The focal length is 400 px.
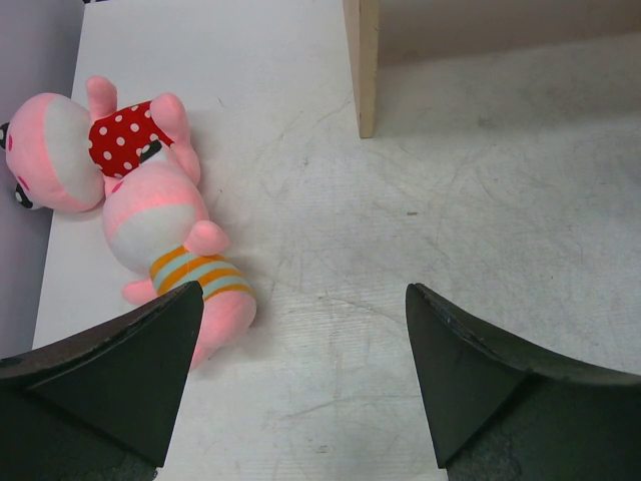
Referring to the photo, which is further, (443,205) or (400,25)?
(400,25)

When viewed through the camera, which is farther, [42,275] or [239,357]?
[42,275]

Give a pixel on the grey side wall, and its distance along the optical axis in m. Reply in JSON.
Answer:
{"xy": [20, 291], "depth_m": 0.409}

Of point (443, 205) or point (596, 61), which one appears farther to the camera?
point (596, 61)

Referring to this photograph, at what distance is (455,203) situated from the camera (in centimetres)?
39.0

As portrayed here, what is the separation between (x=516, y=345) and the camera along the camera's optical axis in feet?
0.286

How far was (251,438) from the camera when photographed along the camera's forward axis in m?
0.344

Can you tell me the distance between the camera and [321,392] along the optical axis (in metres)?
0.350

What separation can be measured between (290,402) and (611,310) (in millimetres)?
296

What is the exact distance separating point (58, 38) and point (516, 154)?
23.14 inches

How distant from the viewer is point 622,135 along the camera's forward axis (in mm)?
393

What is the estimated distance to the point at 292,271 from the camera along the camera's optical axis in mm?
387

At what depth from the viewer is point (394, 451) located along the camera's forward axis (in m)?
0.329

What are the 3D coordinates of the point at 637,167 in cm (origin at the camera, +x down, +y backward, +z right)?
(-7.5, -38.1, 31.3)

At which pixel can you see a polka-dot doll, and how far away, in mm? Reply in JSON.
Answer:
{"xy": [90, 150], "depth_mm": 381}

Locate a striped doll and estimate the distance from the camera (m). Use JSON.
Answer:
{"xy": [170, 241], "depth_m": 0.321}

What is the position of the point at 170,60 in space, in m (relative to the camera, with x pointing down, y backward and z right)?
(-0.229, -0.486, -0.184)

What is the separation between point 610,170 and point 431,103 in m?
0.189

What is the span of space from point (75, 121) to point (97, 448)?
1.268 ft

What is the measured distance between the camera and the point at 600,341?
0.338 metres
